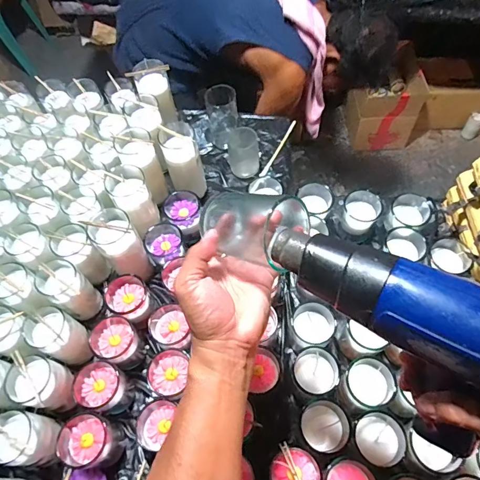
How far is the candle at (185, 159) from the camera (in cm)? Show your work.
Edge pixels: (177, 120), (201, 198)
Real span: about 16.7 cm
Apparent span = sqrt((201 - 177)^2 + (198 - 120)^2) = 82 px
Focal length: about 380 px
Depth = focal length * real span / apparent span = 380 * 16.7 / 82 = 77.4 cm
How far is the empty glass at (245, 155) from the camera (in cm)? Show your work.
Edge pixels: (242, 126), (244, 179)
Real span: about 11.9 cm
Apparent span = sqrt((244 - 242)^2 + (179 - 126)^2) = 53 px
Depth = focal length * real span / apparent span = 380 * 11.9 / 53 = 85.3 cm
